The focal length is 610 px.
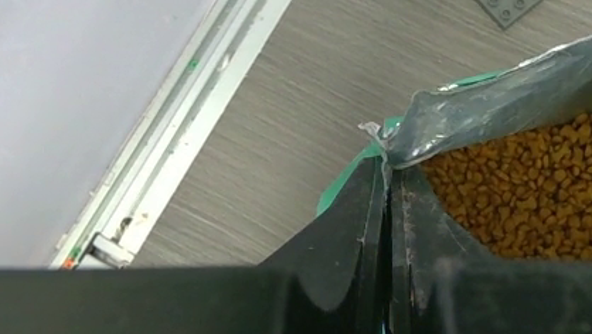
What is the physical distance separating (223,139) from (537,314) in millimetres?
507

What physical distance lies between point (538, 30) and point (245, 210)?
0.290 meters

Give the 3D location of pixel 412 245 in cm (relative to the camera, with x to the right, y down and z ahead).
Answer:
(1.8, 1.2, 9.3)

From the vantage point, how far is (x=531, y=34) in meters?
0.495

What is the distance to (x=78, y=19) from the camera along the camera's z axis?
1.516 ft

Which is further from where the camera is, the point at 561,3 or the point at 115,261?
the point at 115,261

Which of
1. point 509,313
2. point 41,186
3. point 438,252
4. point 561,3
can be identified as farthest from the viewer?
point 41,186

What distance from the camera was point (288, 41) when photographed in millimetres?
537

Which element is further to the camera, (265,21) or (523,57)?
(265,21)

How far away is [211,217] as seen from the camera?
0.524 m

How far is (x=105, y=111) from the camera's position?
1.804 ft

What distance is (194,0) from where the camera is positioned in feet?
1.890

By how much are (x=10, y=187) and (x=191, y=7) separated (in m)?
0.214

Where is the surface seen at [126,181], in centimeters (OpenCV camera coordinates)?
(-14.3, 1.1, 56.4)

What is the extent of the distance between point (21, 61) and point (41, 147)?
0.289 feet

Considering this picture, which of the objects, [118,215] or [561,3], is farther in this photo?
[118,215]

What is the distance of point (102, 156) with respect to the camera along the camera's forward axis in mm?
575

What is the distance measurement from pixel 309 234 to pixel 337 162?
41.1 cm

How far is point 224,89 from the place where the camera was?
0.543m

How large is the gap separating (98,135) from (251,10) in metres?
0.171

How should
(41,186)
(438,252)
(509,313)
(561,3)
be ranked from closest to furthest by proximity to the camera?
(509,313), (438,252), (561,3), (41,186)

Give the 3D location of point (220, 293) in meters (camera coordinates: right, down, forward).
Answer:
(-0.004, 0.007, 0.038)

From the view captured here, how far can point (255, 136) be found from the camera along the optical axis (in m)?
0.528
